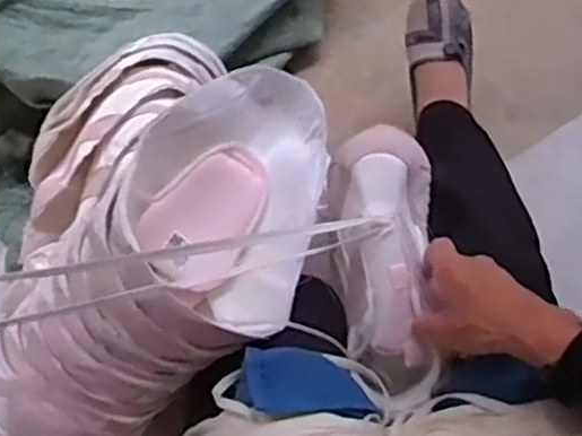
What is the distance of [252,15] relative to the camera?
1.03 m

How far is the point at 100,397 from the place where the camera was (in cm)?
64.2

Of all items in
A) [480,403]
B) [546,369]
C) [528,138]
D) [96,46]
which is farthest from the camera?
[528,138]

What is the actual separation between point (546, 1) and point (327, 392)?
86.9 centimetres

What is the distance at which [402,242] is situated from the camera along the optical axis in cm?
65.0

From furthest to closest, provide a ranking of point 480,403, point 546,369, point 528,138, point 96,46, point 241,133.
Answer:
point 528,138 > point 96,46 > point 241,133 > point 480,403 > point 546,369

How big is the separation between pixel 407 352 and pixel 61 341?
0.936ft

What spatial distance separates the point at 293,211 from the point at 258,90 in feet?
0.35

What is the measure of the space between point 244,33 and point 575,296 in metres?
0.56

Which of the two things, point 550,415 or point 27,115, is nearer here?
point 550,415

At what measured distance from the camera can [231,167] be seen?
0.65 m

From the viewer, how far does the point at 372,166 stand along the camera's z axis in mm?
657

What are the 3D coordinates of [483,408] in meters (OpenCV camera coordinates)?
(0.146, 0.145, 0.582)

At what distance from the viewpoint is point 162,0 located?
103.8 centimetres

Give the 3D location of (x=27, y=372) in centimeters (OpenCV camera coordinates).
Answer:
(-21.6, 12.7, 63.3)

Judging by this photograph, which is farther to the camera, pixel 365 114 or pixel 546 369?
pixel 365 114

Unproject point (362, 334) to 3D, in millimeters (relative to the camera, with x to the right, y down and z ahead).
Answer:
(60, 99, 649)

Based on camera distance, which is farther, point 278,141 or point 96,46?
point 96,46

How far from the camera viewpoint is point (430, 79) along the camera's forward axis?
3.232 feet

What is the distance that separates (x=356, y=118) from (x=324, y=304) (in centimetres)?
51.2

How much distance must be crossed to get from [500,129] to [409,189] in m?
0.48

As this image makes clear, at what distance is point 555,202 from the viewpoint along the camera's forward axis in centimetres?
104.7

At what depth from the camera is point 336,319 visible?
67.9cm
